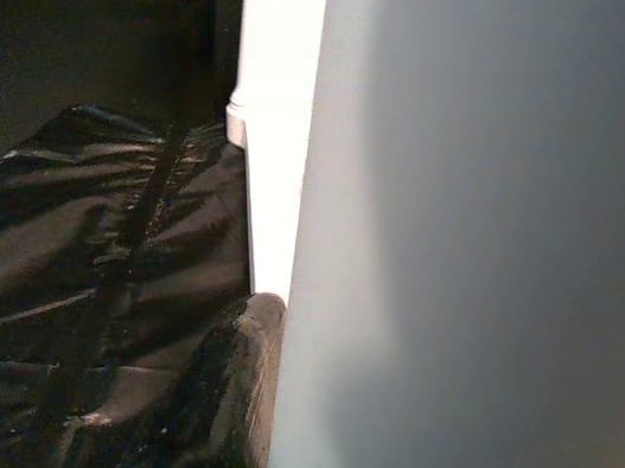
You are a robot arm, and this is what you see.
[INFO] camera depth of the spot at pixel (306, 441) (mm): 64
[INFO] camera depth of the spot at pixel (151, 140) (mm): 482
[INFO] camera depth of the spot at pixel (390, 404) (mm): 59
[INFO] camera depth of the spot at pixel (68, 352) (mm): 276
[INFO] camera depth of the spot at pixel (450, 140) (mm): 49
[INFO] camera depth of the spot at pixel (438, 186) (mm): 51
